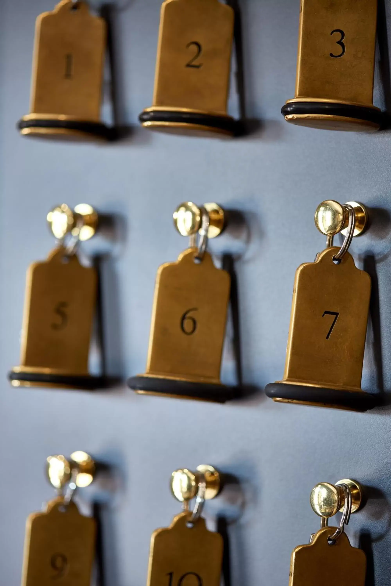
How long does the black base of tag seen at [321, 397] measure from end to end? Tell me briefly.
Along its longest axis, the black base of tag seen at [321, 397] measures 2.2 inches.

For this image, determine the depth of the black base of tag seen at [321, 397]. Tell me briefly.
The black base of tag seen at [321, 397] appears at a camera distance of 23.5 inches.

